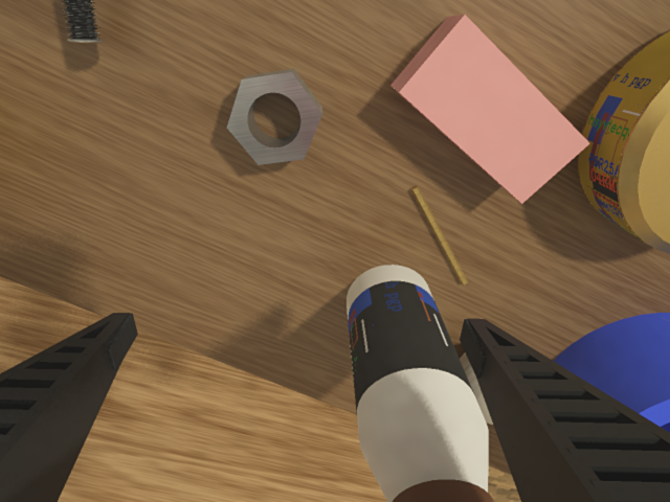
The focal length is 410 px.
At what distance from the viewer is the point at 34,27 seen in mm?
152

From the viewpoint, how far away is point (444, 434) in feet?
0.410

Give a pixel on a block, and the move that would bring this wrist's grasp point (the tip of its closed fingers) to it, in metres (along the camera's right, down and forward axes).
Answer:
(488, 108), offset (0.065, -0.071, 0.043)

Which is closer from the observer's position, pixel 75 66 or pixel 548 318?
pixel 75 66

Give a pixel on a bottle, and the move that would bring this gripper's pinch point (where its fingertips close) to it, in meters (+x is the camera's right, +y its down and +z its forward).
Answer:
[412,393], offset (0.035, 0.025, 0.024)

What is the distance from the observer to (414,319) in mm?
168

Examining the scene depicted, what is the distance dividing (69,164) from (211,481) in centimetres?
37.4

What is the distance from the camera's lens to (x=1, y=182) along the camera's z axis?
17.9 centimetres

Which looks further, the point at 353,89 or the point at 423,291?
the point at 423,291

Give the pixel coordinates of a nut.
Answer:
(254, 135)

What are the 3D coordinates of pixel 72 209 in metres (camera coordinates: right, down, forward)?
(-0.124, -0.020, 0.187)

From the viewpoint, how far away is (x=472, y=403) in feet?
0.453

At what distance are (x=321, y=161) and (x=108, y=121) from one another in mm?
93

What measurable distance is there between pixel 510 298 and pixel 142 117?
0.194 m

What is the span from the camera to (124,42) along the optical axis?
0.156 metres

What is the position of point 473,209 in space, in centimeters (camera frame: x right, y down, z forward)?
(6.3, -1.9, 19.4)

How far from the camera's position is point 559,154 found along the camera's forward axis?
162 mm

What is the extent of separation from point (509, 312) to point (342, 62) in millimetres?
149

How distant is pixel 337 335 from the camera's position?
0.226m

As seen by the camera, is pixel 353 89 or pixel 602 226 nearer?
pixel 353 89
